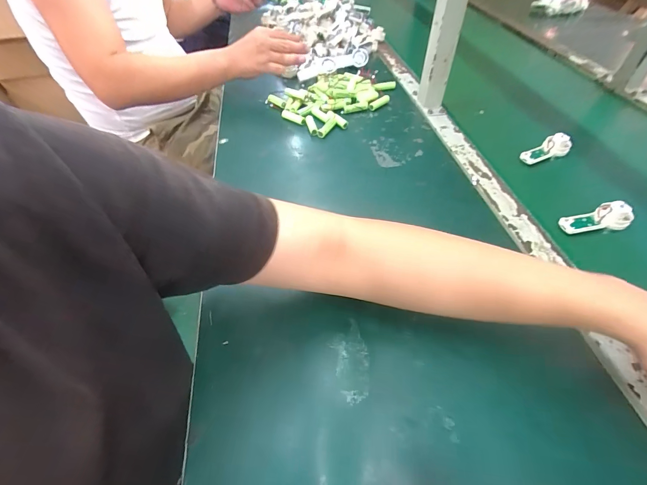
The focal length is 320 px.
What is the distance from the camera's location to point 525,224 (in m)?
0.44

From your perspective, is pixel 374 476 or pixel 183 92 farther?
pixel 183 92

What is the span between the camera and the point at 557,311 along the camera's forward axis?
25.8 cm

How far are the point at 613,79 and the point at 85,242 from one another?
1033mm

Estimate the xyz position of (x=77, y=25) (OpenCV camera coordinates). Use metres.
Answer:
(-0.434, -0.383, 0.571)

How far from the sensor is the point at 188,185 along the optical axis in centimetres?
22.6

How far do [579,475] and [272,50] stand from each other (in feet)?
2.38

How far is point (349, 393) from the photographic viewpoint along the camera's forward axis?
12.02 inches

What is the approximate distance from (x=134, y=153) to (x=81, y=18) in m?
0.57

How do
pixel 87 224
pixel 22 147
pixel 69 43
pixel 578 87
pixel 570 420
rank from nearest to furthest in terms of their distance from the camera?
1. pixel 22 147
2. pixel 87 224
3. pixel 570 420
4. pixel 69 43
5. pixel 578 87

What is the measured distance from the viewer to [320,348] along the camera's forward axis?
13.16 inches

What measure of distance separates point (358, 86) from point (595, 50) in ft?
3.59

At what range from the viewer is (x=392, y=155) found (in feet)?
1.80

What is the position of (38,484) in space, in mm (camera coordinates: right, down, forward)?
(-166, 141, 188)

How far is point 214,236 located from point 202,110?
0.82 metres

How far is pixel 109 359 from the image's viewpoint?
23.7 cm

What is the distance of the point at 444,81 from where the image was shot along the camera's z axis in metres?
0.62

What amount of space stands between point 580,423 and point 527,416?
4.5 centimetres

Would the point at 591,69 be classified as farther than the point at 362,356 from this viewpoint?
Yes

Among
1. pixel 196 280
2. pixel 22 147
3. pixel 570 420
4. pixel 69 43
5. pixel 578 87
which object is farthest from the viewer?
pixel 578 87

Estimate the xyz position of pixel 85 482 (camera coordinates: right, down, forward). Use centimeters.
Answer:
(-16.5, 16.7, 22.4)

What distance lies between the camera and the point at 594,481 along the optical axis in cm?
26.3

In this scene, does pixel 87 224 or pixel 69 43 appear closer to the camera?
pixel 87 224
